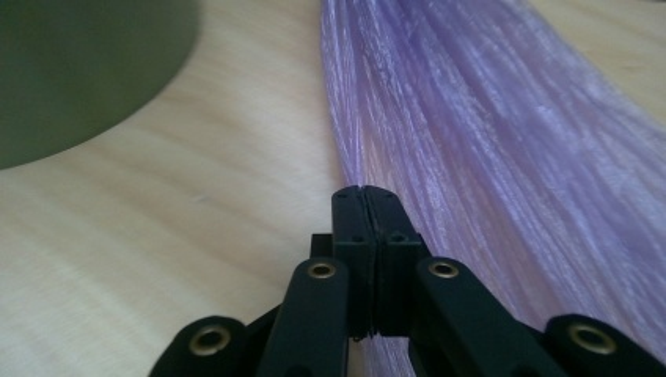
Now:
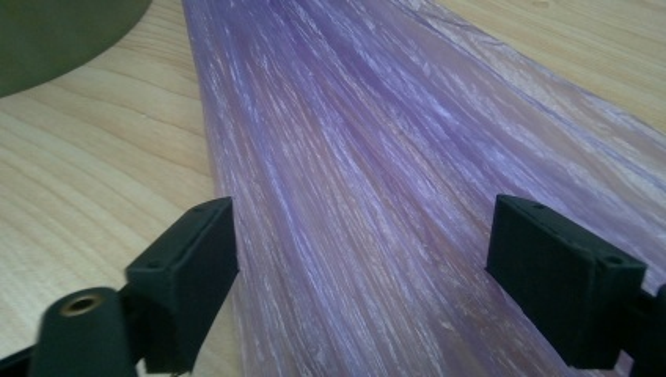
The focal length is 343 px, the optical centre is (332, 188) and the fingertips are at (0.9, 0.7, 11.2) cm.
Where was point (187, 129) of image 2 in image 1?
[255, 221]
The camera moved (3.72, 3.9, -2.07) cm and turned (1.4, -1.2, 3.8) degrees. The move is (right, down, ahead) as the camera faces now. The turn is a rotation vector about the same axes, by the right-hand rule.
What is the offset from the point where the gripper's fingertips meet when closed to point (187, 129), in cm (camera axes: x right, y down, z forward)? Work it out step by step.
Same point in image 1: (255, 221)
Lens distortion: small
Without the rotation = (255, 221) rotated by (-1.4, 1.2, -3.8) degrees = (265, 234)
Disparity in y = 234 - 129 = 105 px
Pixels from centre = 234 - 188 = 46 px
Depth = (focal length · move down - pixels from centre · move ahead) / disparity = (343 · 3.9 - 46 · (-2.07)) / 105 = (1337.7 - (-95.22)) / 105 = 1432.92 / 105 = 13.6 cm
Right of the camera = (x - centre x) · depth / focal length = (187 - 332) · 13.6 / 343 = -5.7 cm
Down from the camera = (y - centre y) · depth / focal length = (129 - 188) · 13.6 / 343 = -2.3 cm
Offset = (right, down, depth) - fingertips = (-5.7, -2.3, 13.6) - (0.9, 0.7, 11.2) = (-6.6, -3.0, 2.4) cm
Between the fingers? no
